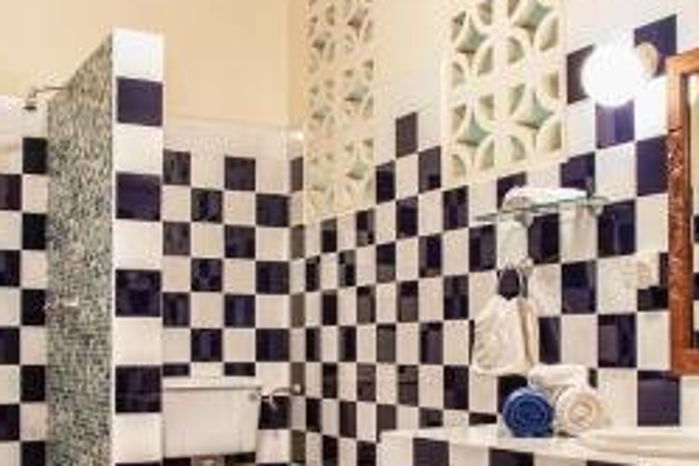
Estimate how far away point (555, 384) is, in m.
2.736
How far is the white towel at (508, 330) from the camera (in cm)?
297.3
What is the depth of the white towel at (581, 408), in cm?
261.1
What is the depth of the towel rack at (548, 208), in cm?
294.3
